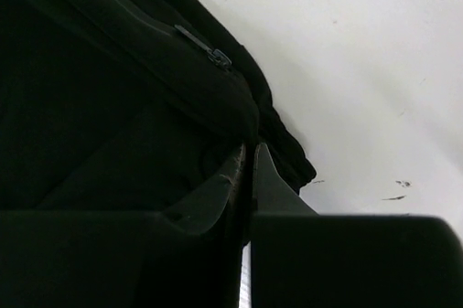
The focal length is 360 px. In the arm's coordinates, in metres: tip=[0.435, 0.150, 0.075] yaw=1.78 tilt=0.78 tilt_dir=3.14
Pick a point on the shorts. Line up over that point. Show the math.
Shorts: at (102, 71)
Spot straight below the gripper: (240, 134)
Error right in the image ≈ -0.068 m
Error up in the image ≈ 0.032 m
Image right, in the arm's axes = (cos(yaw), sin(yaw)) = (cos(1.78), sin(1.78)) = (-0.208, 0.978)
Image up, in the arm's axes = (-sin(yaw), cos(yaw)) = (-0.978, -0.208)
Move = error right * image right + error up * image up = -0.068 * (-0.208, 0.978) + 0.032 * (-0.978, -0.208) = (-0.017, -0.073) m
Target = tip + move = (0.435, 0.150) + (-0.017, -0.073) = (0.418, 0.077) m
Distance to move = sqrt((-0.017)^2 + (-0.073)^2) = 0.075 m
Lined up before the move (within 0.02 m)? 0.075 >= 0.02, so no
